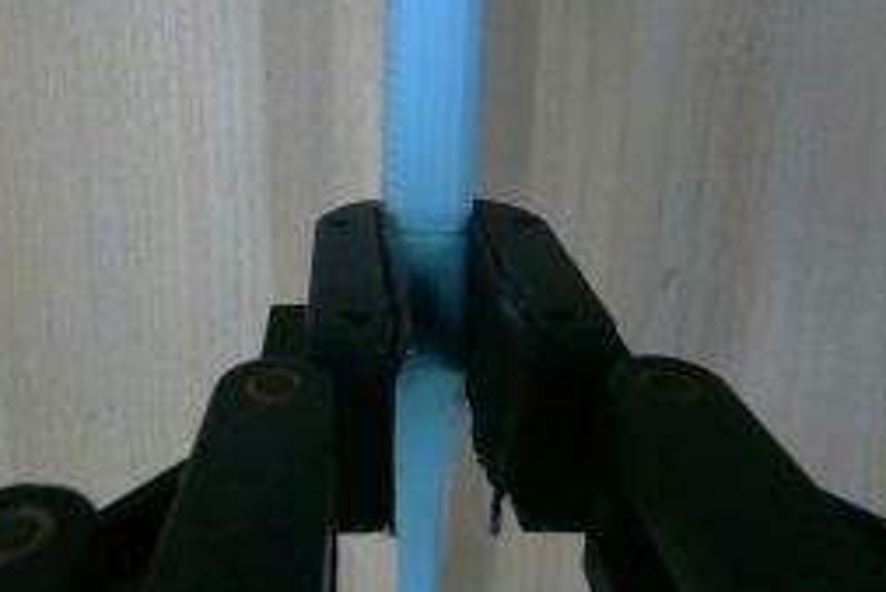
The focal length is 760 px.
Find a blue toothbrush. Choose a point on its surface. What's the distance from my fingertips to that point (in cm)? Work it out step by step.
Where the fingertips would meet: at (429, 261), depth ≈ 11.4 cm
Blue toothbrush: at (432, 36), depth ≈ 8.7 cm
Ahead = object depth − fingertip depth = 8.7 − 11.4 = -2.7 cm
Right of the fingertips ≈ -0.2 cm
Down from the fingertips ≈ -2.7 cm
Distance = √(ahead² + right² + down²) = √((-2.7)² + (-0.2)² + (-2.7)²) = 3.8 cm
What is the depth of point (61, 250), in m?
0.152
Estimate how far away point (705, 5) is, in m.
0.138
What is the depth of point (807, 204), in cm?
14.4
